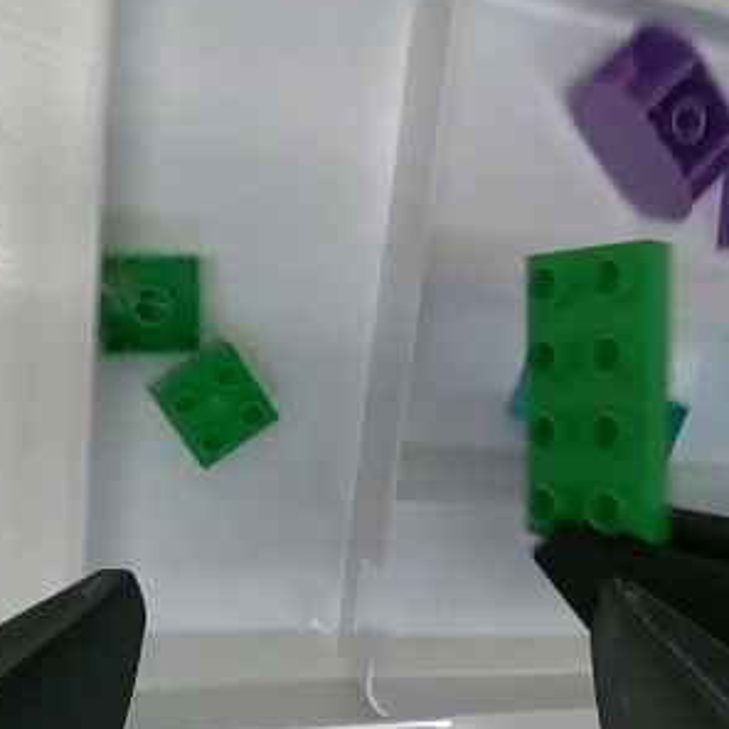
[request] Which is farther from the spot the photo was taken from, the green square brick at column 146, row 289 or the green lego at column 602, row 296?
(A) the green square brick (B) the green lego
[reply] (A) the green square brick
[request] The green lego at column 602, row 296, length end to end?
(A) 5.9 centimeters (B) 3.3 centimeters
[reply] (A) 5.9 centimeters
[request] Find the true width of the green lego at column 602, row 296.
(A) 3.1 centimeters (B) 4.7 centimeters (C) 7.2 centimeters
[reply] (A) 3.1 centimeters
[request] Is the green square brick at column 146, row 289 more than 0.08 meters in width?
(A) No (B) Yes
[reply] (A) No
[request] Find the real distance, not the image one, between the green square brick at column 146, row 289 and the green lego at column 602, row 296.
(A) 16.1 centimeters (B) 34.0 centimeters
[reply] (A) 16.1 centimeters
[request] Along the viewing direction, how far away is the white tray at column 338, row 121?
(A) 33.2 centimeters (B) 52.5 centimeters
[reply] (A) 33.2 centimeters
